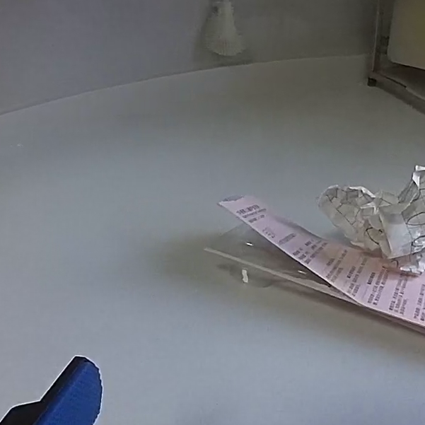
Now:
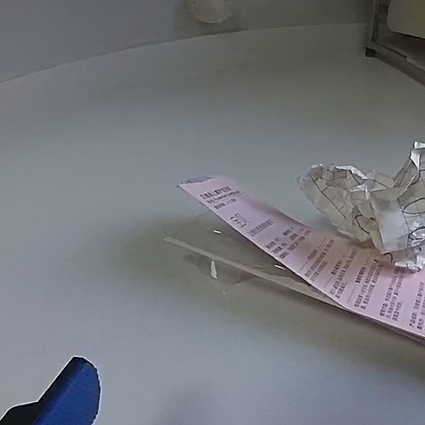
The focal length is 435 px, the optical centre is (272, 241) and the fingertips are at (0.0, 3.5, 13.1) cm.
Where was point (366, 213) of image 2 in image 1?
[375, 226]
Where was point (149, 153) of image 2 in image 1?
[179, 175]
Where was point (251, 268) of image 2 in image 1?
[280, 273]
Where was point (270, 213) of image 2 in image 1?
[292, 227]
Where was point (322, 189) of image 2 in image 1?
[337, 207]
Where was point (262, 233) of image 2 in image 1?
[287, 243]
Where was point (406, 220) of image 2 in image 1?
[410, 231]
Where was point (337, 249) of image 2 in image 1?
[350, 258]
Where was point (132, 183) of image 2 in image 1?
[166, 202]
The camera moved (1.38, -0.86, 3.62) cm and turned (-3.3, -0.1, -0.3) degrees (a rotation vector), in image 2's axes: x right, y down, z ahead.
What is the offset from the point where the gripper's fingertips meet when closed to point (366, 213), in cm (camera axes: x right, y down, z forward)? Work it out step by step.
Same point in image 1: (375, 226)
Lens distortion: too large to triangulate
Depth ≈ 19.0 cm
Right of the camera = (x − centre x) × depth ÷ focal length = (366 − 272) × 19.0 ÷ 435 = 4.1 cm
Down from the camera = (y − centre y) × depth ÷ focal length = (213 − 241) × 19.0 ÷ 435 = -1.2 cm
From the fingertips = (right, down, depth) − fingertips = (4.1, -1.2, 19.0) − (0.0, 3.5, 13.1) = (4.1, -4.7, 5.9) cm
If I closed now, would that point be between the fingertips? no
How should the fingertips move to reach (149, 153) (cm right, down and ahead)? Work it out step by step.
Same point in image 1: (179, 175)
Lens distortion: too large to triangulate
Depth ≈ 31.2 cm
Right of the camera ≈ -9.2 cm
Down from the camera ≈ -6.6 cm
From the fingertips = (right, down, depth) − fingertips = (-9.2, -6.6, 31.2) − (0.0, 3.5, 13.1) = (-9.2, -10.1, 18.1) cm
If I closed now, would that point be between the fingertips? no
